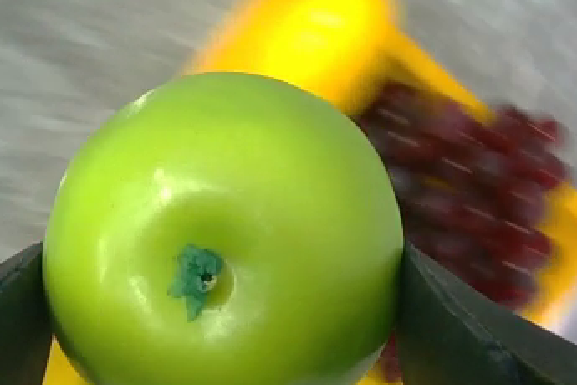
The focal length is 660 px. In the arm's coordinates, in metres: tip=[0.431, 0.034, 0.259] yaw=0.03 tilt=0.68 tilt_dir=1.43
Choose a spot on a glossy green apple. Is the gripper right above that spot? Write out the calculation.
Glossy green apple: pixel (223, 258)
Going straight down, the gripper lands at: (223, 260)
Offset right in the picture ≈ -0.003 m
Offset up in the picture ≈ 0.011 m
Picture right, in the arm's axes = (cos(yaw), sin(yaw)) = (cos(0.03), sin(0.03)) = (1.000, 0.030)
Picture up, in the arm's axes = (-sin(yaw), cos(yaw)) = (-0.030, 1.000)
Move = offset right × picture right + offset up × picture up = -0.003 × (1.000, 0.030) + 0.011 × (-0.030, 1.000) = (-0.003, 0.011) m
Goal = tip + move = (0.431, 0.034) + (-0.003, 0.011) = (0.428, 0.045) m
Length of the move = √((-0.003)² + 0.011²) = 0.011 m
Lined up (within 0.02 m)? 0.011 < 0.02, so yes
